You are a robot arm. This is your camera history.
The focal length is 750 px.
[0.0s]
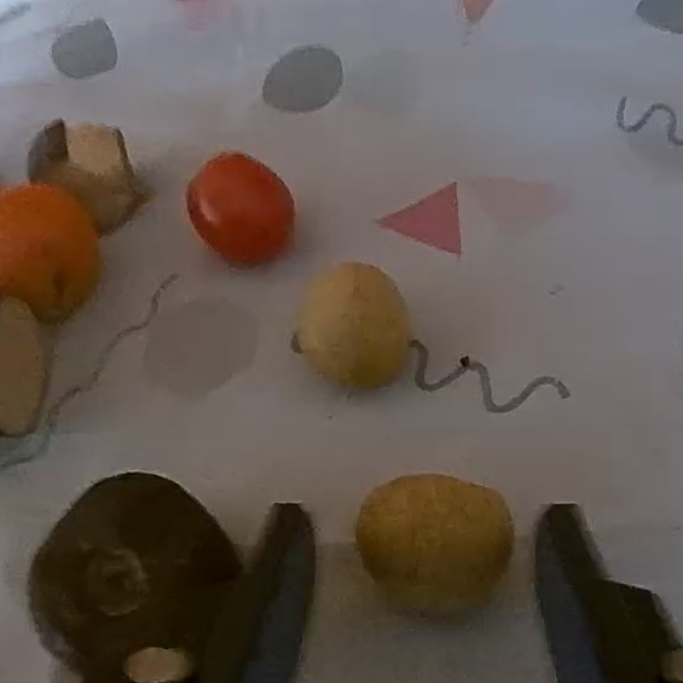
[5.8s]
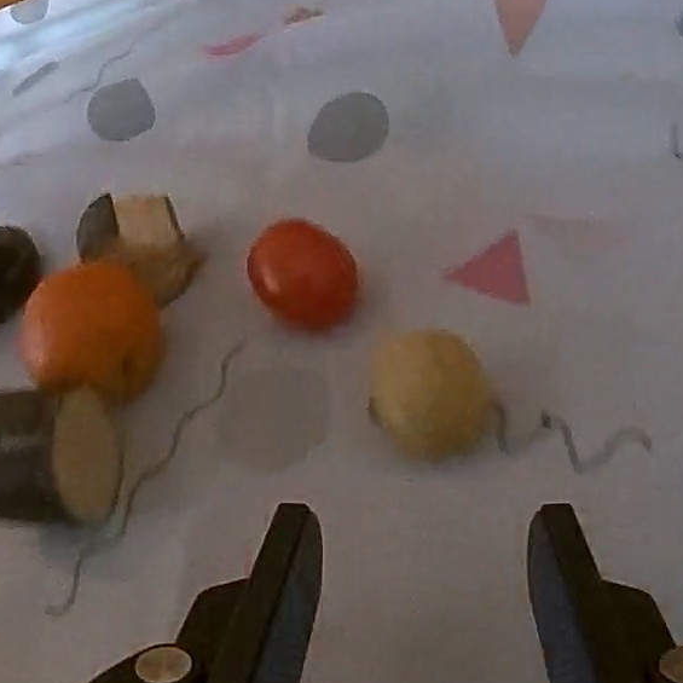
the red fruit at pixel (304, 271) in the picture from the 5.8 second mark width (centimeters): 3.2
